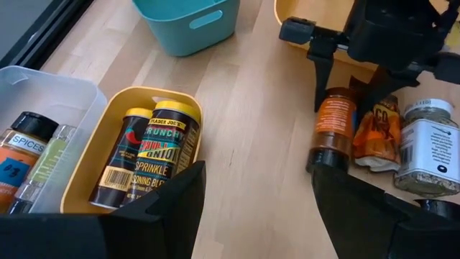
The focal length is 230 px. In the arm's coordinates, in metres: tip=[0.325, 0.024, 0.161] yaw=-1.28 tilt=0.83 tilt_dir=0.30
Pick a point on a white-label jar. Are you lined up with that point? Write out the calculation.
White-label jar: pixel (425, 147)
Where the gripper would land if it went straight down: (242, 219)
Error right in the image ≈ 0.200 m
Error up in the image ≈ 0.068 m
Image right, in the arm's axes = (cos(yaw), sin(yaw)) = (cos(-1.28), sin(-1.28)) = (0.287, -0.958)
Image up, in the arm's axes = (-sin(yaw), cos(yaw)) = (0.958, 0.287)
Move = error right · image right + error up · image up = 0.200 · (0.287, -0.958) + 0.068 · (0.958, 0.287) = (0.123, -0.172) m
Target = tip + move = (0.325, 0.024) + (0.123, -0.172) = (0.448, -0.148) m
Length of the move = √(0.123² + (-0.172)²) = 0.211 m
Lined up (within 0.02 m)? 0.211 ≥ 0.02, so no
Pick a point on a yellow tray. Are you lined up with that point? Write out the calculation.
Yellow tray: pixel (75, 205)
Where the gripper would land if it went straight down: (242, 219)
Error right in the image ≈ -0.156 m
Error up in the image ≈ 0.004 m
Image right, in the arm's axes = (cos(yaw), sin(yaw)) = (cos(-1.28), sin(-1.28)) = (0.287, -0.958)
Image up, in the arm's axes = (-sin(yaw), cos(yaw)) = (0.958, 0.287)
Move = error right · image right + error up · image up = -0.156 · (0.287, -0.958) + 0.004 · (0.958, 0.287) = (-0.041, 0.151) m
Target = tip + move = (0.325, 0.024) + (-0.041, 0.151) = (0.284, 0.175) m
Length of the move = √((-0.041)² + 0.151²) = 0.156 m
Lined up (within 0.02 m)? 0.156 ≥ 0.02, so no
